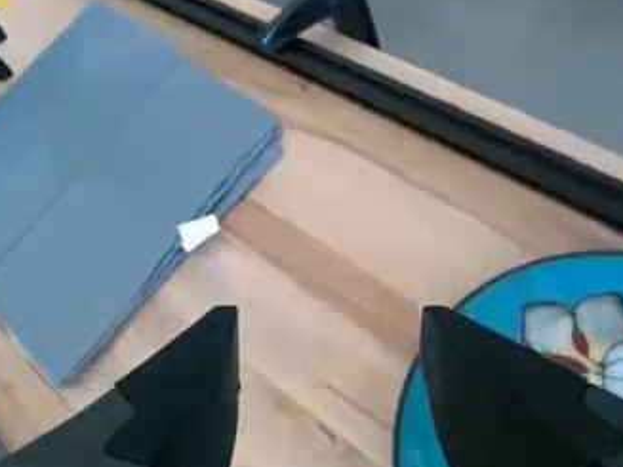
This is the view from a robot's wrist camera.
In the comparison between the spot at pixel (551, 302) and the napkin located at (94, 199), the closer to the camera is the spot at pixel (551, 302).
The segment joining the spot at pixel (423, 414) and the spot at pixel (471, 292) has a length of 0.069 meters.
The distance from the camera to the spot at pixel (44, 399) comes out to 0.402 meters.
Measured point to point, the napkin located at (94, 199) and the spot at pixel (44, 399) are 0.147 meters apart.
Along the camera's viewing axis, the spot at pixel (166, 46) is 0.498 meters out.
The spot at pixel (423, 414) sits 0.323 meters from the camera.
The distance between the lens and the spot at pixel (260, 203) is 0.421 meters.
